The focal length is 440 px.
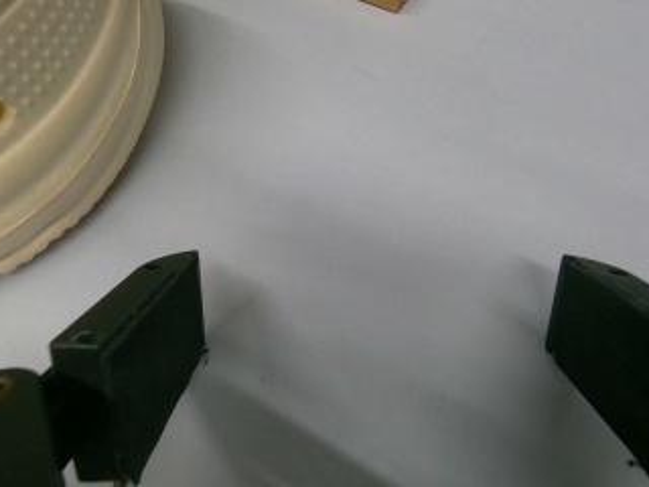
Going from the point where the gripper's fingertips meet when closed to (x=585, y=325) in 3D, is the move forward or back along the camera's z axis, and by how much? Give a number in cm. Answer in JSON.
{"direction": "back", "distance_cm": 3.5}

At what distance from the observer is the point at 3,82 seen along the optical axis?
3.45 inches

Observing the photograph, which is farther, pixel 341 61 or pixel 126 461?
pixel 341 61

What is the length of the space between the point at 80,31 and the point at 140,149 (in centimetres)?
3.8

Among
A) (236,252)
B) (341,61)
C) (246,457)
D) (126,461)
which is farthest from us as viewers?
(341,61)

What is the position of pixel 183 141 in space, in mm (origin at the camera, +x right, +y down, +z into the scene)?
(-42, -30, 131)

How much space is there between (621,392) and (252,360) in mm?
71

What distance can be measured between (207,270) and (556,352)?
84 millimetres

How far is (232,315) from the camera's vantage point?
106 millimetres

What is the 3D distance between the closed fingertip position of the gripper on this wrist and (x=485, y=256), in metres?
0.031

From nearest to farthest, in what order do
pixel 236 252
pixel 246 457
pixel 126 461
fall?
pixel 126 461
pixel 246 457
pixel 236 252

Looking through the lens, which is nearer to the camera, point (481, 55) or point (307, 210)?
point (307, 210)

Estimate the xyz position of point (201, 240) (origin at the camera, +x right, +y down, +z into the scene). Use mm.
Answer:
(-32, -1, 115)

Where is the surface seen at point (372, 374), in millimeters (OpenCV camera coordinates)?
(11, 29, 99)

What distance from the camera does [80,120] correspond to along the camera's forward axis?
0.328ft

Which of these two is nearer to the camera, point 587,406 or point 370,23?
point 587,406

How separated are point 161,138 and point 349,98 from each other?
0.059m

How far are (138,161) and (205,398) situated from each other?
71 millimetres

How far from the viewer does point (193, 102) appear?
0.455 feet

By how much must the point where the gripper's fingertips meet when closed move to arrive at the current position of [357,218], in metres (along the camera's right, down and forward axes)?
(-0.002, -0.013, 0.006)

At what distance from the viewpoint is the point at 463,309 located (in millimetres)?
106

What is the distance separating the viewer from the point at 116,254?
11.3 cm

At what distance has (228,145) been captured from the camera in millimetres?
130

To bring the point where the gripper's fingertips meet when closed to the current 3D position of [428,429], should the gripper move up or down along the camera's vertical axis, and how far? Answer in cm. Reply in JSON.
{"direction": "down", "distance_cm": 3.4}

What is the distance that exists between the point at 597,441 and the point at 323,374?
0.060m

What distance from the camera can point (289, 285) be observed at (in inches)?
4.28

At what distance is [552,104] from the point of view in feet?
0.453
